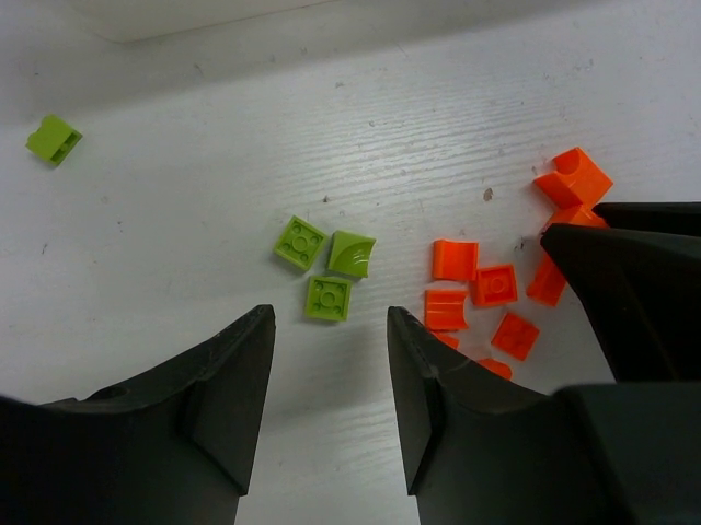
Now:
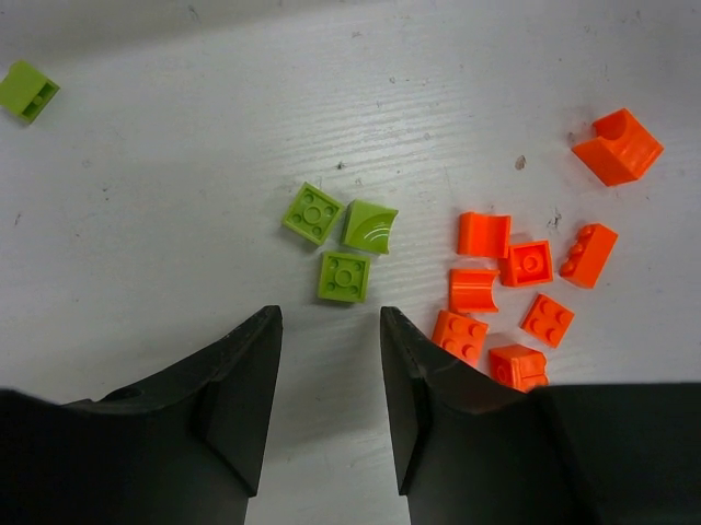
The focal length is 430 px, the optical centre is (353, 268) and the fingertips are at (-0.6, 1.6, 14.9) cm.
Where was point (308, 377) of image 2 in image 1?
[297, 388]
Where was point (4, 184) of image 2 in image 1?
[34, 218]
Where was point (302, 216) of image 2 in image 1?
[291, 244]
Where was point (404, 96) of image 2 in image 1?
[382, 137]
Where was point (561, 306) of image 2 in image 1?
[527, 323]
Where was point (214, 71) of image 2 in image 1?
[215, 119]
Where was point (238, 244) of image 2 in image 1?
[235, 269]
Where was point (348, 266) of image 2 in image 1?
[331, 289]
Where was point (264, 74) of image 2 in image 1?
[259, 121]
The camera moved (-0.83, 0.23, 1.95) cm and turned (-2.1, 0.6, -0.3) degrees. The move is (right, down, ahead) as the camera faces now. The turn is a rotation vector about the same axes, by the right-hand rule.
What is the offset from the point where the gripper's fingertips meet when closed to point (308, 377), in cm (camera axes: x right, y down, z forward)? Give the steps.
In image 1: (297, 388)
Lens distortion: small
Without the rotation = (297, 388) rotated by (2.1, -0.6, 0.3) degrees = (292, 371)
Parallax in x = 292 - 308 = -16 px
Pixels from centre = 292 - 353 = -61 px
Depth = (focal length · move right - pixels from centre · move ahead) / parallax = (430 · (-0.83) - (-61) · 1.95) / (-16) = (-356.9 - (-118.95)) / (-16) = -237.95 / (-16) = 14.9 cm
Right of the camera = (x - centre x) · depth / focal length = (308 - 353) · 14.9 / 430 = -1.6 cm
Down from the camera = (y - centre y) · depth / focal length = (377 - 268) · 14.9 / 430 = 3.8 cm
Offset = (right, down, depth) - fingertips = (-1.6, 3.8, 14.9) - (-0.6, 1.6, 14.9) = (-1.0, 2.2, 0.0) cm
Is that point where the fingertips would close? maybe
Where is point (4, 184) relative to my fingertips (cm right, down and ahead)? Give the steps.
In image 1: (34, 218)
Lens distortion: small, but there's too little parallax to triangulate reliably
Depth by eye ≈ 14.0 cm
Right of the camera ≈ -11.5 cm
Down from the camera ≈ -2.8 cm
Offset = (right, down, depth) - fingertips = (-11.5, -2.8, 14.0) - (-0.6, 1.6, 14.9) = (-10.9, -4.4, -0.9) cm
Is that point where the fingertips would close? no
